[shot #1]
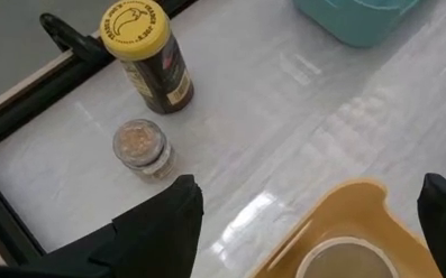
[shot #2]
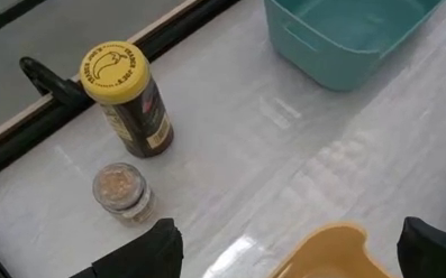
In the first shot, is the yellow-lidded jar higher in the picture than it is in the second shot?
yes
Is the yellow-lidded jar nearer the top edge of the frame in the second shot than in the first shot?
no
